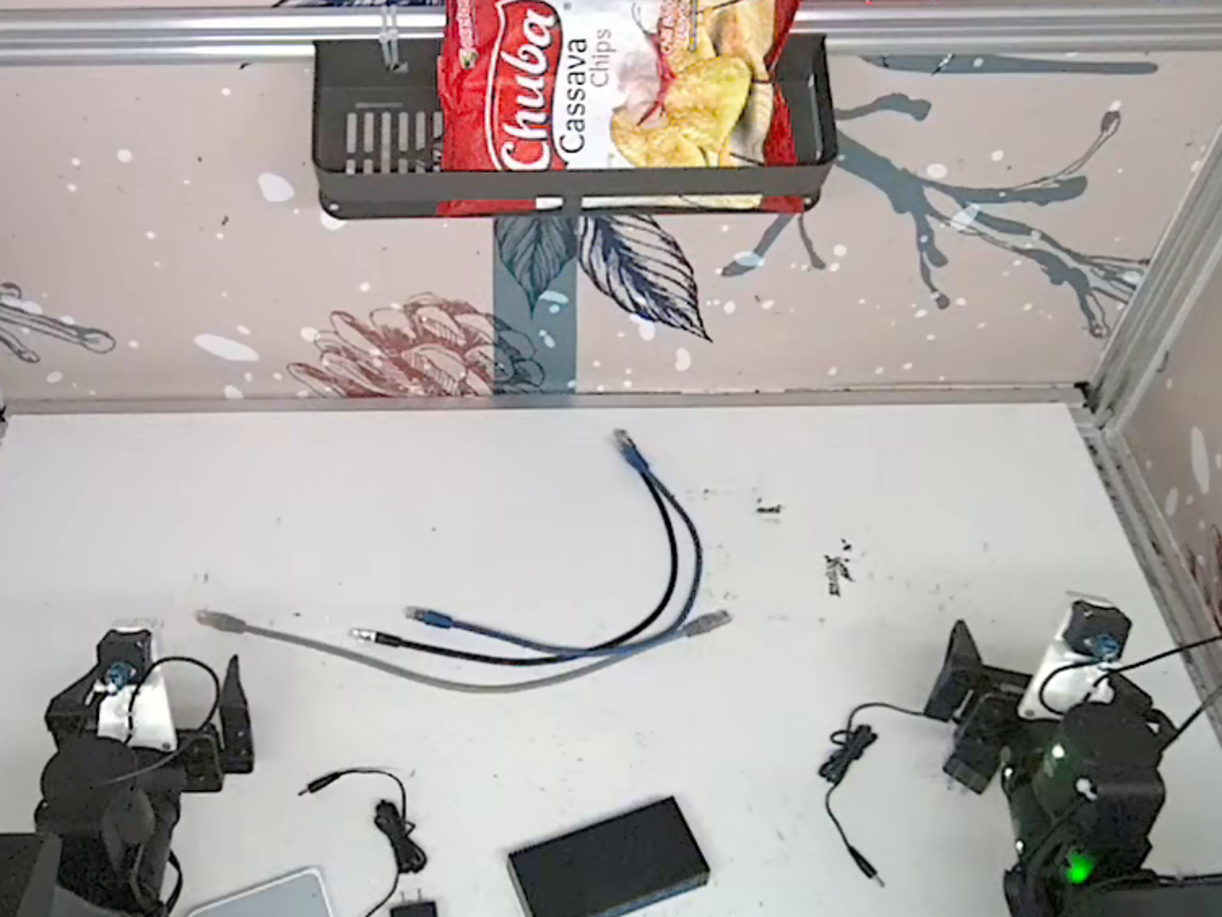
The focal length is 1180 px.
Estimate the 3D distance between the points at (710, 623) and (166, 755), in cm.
49.3
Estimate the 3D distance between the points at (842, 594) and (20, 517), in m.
0.786
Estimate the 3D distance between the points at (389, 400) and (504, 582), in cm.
30.0
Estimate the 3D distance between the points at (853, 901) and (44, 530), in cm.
80.0
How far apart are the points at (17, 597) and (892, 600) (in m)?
0.810
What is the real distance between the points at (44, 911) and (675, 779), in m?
0.569
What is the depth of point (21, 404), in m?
1.282
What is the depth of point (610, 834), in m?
0.912
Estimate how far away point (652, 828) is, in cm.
91.9
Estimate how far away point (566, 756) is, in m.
0.977
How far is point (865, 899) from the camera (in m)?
0.906
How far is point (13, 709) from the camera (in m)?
1.014
